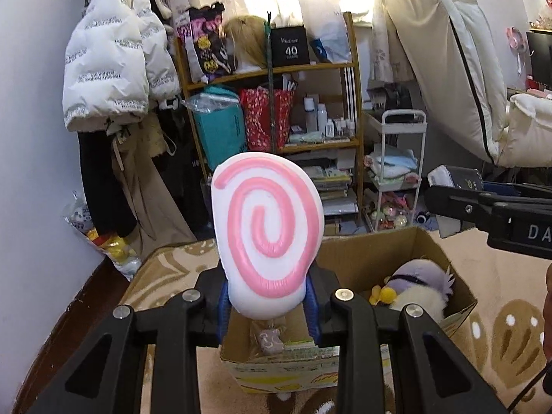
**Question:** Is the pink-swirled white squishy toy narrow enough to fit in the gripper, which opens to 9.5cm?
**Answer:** Yes.

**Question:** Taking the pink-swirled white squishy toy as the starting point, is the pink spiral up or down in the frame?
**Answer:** Down.

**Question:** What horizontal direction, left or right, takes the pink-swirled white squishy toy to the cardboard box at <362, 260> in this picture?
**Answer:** Right.

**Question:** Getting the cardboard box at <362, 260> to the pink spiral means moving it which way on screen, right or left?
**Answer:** Left.

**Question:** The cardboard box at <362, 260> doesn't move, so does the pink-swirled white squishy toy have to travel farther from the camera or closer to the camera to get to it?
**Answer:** Farther.

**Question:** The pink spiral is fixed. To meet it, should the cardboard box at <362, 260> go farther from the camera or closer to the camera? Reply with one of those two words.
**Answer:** Closer.

